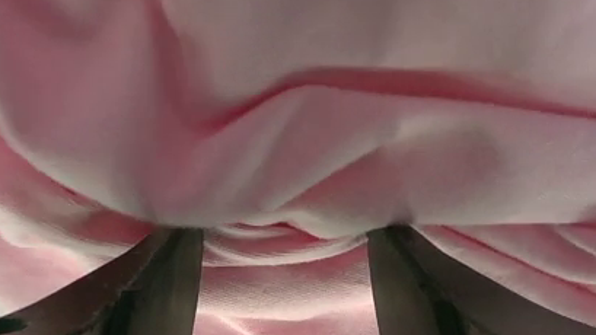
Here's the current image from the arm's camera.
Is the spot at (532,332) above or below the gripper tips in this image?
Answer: The spot at (532,332) appears below the gripper tips in the image.
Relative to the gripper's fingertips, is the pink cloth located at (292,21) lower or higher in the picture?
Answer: The pink cloth located at (292,21) is higher in the picture.
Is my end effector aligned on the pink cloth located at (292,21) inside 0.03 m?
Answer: No
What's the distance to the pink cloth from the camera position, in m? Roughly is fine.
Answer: The scene depth at the pink cloth is 0.10 m.
